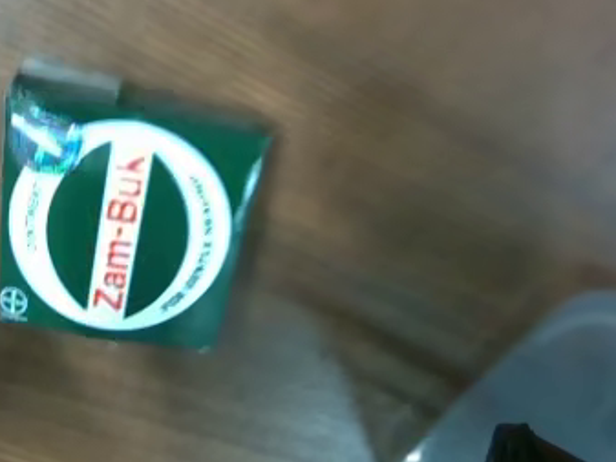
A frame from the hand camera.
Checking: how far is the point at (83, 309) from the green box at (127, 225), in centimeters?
2.7 cm
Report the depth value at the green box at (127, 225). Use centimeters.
14.5 cm
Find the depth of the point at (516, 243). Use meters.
0.203 m
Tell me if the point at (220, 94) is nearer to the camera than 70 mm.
Nope
